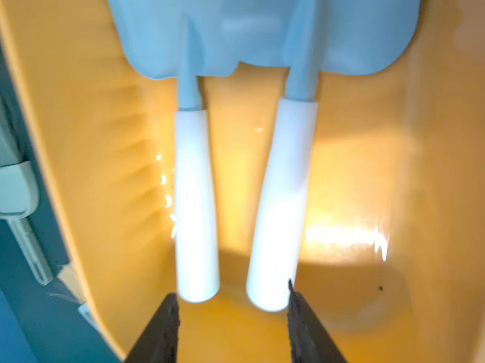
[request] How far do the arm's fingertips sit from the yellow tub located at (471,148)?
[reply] 3.5 inches
